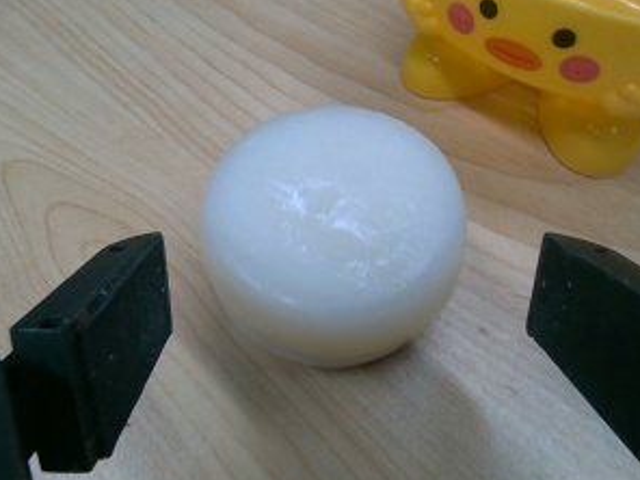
**What is the distance between the camera and the yellow bowl at column 630, row 50?
A: 31 millimetres B: 60 millimetres C: 17 millimetres D: 113 millimetres**
D

**Is the white ball at column 336, row 215 more than 30 millimetres wide, edge to edge?
A: No B: Yes**
B

